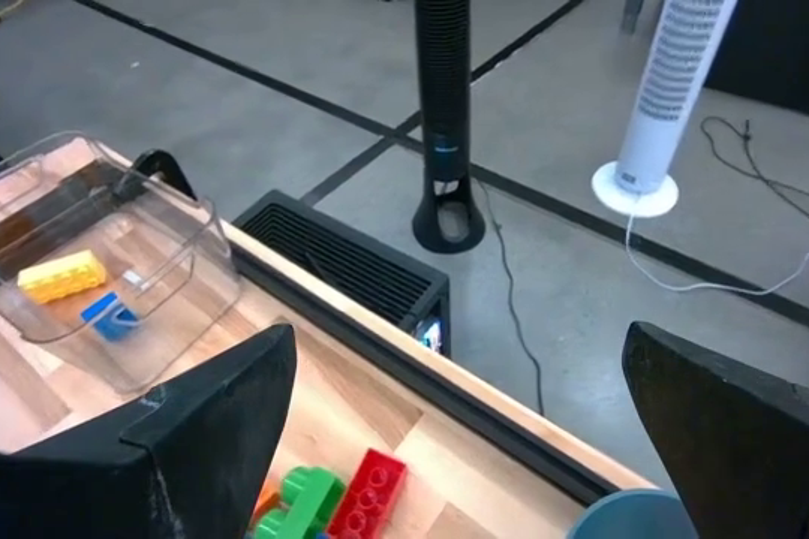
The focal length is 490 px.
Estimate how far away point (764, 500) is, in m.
0.070
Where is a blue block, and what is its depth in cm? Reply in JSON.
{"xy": [116, 324], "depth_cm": 36.4}
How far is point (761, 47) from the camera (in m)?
1.925
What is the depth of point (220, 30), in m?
2.800
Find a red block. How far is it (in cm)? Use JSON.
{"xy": [372, 479], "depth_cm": 34.6}
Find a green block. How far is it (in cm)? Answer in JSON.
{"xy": [312, 488], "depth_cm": 33.4}
